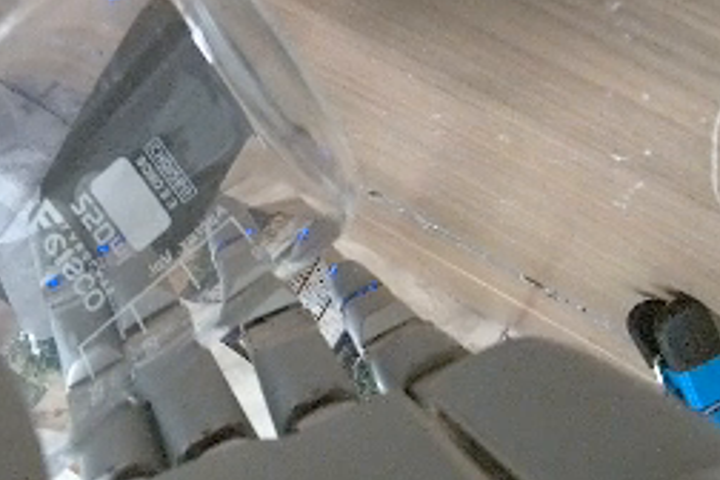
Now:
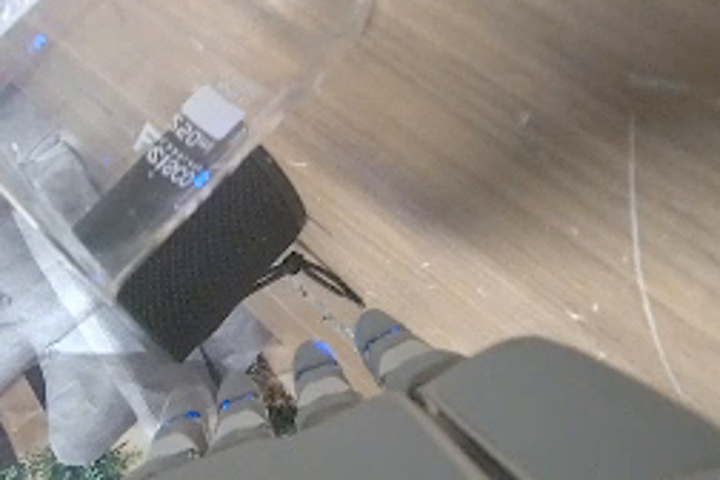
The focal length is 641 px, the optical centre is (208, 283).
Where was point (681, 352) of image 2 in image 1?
out of view
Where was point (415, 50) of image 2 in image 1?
out of view
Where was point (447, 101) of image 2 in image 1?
out of view
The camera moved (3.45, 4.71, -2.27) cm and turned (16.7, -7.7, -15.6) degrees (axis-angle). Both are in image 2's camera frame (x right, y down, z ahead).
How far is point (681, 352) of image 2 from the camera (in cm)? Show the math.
In image 1: out of view, so can't triangulate
Depth: about 16.7 cm
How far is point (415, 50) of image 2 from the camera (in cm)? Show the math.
In image 1: out of view, so can't triangulate
Depth: about 16.2 cm
